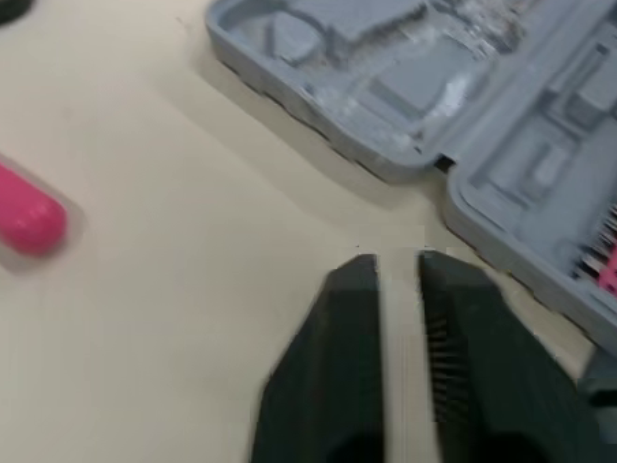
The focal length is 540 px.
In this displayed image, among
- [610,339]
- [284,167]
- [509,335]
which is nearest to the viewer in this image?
[509,335]

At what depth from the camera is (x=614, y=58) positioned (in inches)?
10.11

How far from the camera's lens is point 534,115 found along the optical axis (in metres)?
0.238

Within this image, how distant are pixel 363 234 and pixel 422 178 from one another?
0.120 ft

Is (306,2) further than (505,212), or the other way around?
(306,2)

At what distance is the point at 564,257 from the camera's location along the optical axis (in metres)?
0.206

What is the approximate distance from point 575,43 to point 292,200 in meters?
0.168

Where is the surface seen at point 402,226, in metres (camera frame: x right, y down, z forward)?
(0.038, -0.002, 0.216)

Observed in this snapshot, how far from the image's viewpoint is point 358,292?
0.259 feet

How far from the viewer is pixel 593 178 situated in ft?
0.738

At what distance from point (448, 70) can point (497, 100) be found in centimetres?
2.9

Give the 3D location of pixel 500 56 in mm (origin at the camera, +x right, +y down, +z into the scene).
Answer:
(96, -88, 259)

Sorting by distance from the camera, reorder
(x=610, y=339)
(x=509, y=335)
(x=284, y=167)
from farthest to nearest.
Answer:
1. (x=284, y=167)
2. (x=610, y=339)
3. (x=509, y=335)

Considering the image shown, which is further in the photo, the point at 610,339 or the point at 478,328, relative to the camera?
the point at 610,339

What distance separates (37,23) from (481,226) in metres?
0.220

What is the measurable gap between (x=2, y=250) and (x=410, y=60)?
0.618 ft

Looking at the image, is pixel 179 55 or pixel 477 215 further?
pixel 179 55

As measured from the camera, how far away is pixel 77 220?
0.689 feet

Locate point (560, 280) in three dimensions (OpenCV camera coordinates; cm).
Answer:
(9.2, 1.8, 18.8)

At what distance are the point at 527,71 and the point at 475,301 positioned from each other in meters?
0.213

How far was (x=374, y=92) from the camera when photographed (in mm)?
242

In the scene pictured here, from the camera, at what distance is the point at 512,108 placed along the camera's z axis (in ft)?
0.764

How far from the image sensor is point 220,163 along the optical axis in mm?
228
